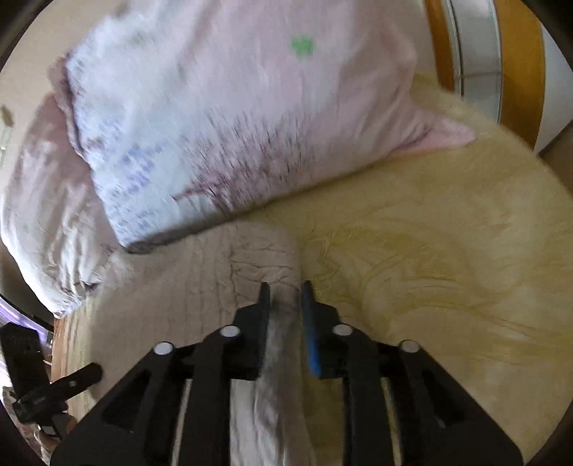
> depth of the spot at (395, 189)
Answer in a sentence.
The image puts the spot at (395, 189) at a depth of 0.183 m.
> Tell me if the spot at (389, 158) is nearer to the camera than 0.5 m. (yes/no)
yes
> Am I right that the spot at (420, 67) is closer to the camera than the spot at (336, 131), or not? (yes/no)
no
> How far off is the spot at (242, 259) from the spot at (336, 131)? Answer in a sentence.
Measured in 3D, the distance from the spot at (336, 131) to the spot at (242, 259) is 0.127 m.
